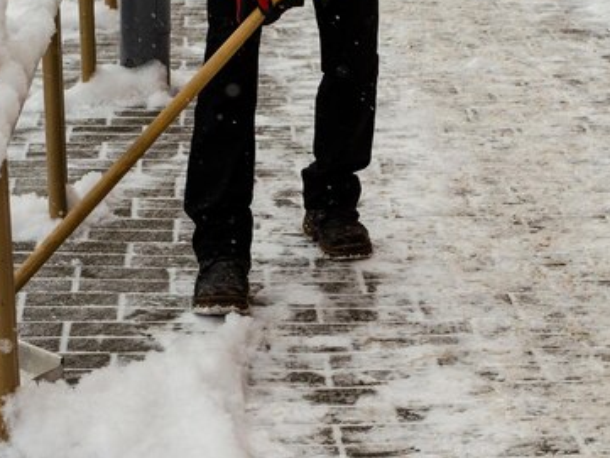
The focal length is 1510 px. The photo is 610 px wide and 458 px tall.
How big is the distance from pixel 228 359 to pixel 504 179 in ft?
5.27

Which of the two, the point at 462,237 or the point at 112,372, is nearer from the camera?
the point at 112,372

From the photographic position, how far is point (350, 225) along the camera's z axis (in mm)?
4582

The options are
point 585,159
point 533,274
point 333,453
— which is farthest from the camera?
point 585,159

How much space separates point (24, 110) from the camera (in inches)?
220

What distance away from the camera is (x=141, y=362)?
389 cm

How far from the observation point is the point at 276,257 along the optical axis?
4.60 m

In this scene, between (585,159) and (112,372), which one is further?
(585,159)

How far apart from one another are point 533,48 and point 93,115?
199cm

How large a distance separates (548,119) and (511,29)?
3.64 feet

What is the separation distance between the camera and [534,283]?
14.7ft

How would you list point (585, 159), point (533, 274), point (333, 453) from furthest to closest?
1. point (585, 159)
2. point (533, 274)
3. point (333, 453)

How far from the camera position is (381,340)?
162 inches

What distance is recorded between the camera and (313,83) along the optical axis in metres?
5.99

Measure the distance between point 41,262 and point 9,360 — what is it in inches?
22.1

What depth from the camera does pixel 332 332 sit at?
4171mm

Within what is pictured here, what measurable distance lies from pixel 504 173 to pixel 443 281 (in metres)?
0.87

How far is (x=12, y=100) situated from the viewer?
312 cm

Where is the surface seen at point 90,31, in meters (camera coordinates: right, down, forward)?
(-0.80, -0.74, 5.65)

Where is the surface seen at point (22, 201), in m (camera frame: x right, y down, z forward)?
(-0.90, -0.09, 4.81)

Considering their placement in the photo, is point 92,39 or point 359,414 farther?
point 92,39

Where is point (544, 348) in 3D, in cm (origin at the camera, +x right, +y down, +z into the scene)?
(65, 33, 410)

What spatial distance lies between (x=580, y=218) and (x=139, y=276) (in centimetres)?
146
